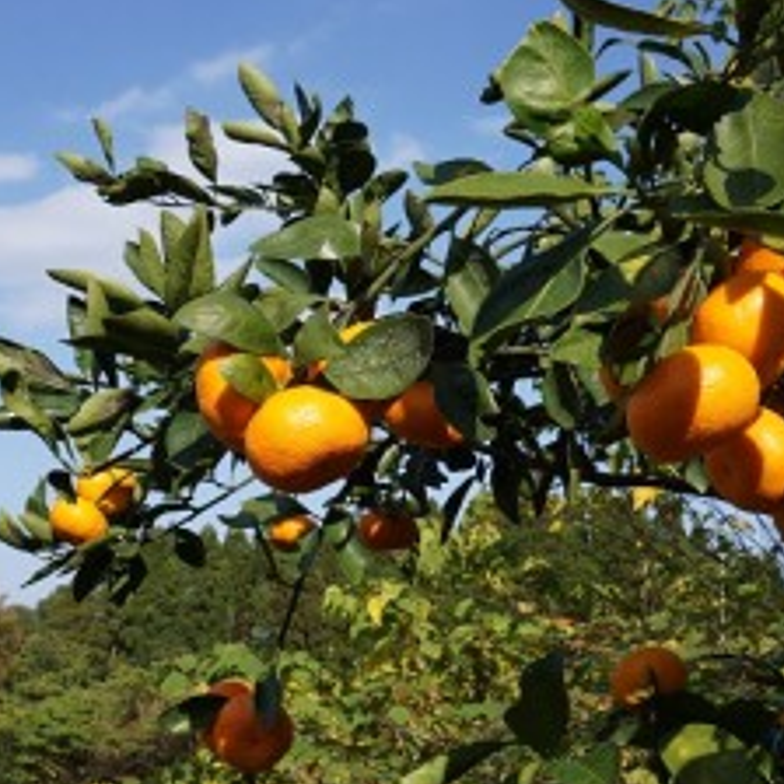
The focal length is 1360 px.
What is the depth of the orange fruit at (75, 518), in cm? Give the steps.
Edges: (48, 522), (109, 522)
Real size ≈ 4.9 cm
Size in the image = 109 - 48 = 61 px
Depth = focal length · real size / size in the image = 1360 · 4.9 / 61 = 109.2 cm
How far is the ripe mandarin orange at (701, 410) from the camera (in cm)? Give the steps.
Edges: (629, 437), (751, 363)
Real size ≈ 6.2 cm
Size in the image = √((751 - 629)² + (437 - 363)²) = 143 px
Depth = focal length · real size / size in the image = 1360 · 6.2 / 143 = 59.0 cm
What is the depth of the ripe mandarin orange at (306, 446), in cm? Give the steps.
Edges: (242, 439), (371, 439)
Real size ≈ 6.5 cm
Size in the image = 371 - 242 = 129 px
Depth = focal length · real size / size in the image = 1360 · 6.5 / 129 = 68.5 cm
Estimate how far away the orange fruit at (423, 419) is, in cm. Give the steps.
Edges: (416, 382), (454, 448)
Real size ≈ 4.4 cm
Size in the image = √((454 - 416)² + (448 - 382)²) = 76 px
Depth = focal length · real size / size in the image = 1360 · 4.4 / 76 = 78.7 cm
